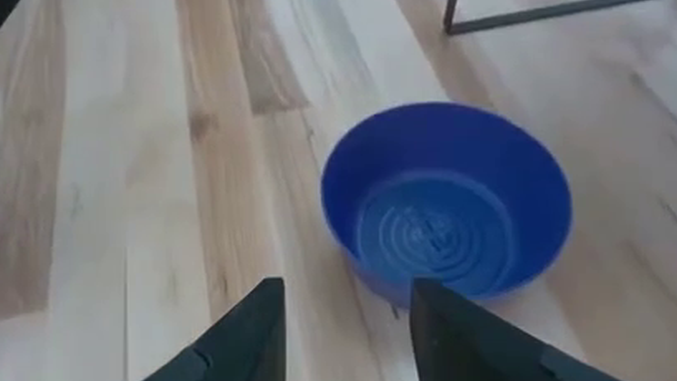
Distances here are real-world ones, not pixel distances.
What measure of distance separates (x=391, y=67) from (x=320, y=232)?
0.145 metres

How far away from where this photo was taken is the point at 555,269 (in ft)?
0.934

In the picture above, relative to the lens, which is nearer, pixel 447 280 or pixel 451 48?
pixel 447 280

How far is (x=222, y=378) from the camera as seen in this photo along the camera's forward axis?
64mm

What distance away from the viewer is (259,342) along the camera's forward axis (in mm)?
76

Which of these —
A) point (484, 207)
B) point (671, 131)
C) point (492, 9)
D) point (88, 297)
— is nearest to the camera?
point (88, 297)

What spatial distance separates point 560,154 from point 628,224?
0.182 feet

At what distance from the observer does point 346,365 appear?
25.3 centimetres

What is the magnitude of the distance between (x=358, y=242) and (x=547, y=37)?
0.731ft

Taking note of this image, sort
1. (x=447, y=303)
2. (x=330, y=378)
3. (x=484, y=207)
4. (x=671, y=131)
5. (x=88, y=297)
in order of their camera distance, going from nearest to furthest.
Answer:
1. (x=447, y=303)
2. (x=330, y=378)
3. (x=88, y=297)
4. (x=484, y=207)
5. (x=671, y=131)

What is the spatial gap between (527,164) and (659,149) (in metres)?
0.107

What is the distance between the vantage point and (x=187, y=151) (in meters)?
0.337

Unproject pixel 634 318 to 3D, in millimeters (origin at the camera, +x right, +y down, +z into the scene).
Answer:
(143, 62, 268)

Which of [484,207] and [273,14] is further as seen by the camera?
[273,14]

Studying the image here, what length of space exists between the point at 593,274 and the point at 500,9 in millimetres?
227

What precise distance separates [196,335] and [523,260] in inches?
6.58

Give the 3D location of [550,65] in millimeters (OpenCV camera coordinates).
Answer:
(144, -85, 381)

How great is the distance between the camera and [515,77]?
1.228ft

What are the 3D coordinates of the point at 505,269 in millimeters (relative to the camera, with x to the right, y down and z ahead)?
(85, 40, 281)

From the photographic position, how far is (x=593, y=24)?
40.7 cm

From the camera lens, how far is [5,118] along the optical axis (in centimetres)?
35.8

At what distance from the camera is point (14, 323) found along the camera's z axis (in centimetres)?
26.5

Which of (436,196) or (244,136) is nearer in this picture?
(436,196)
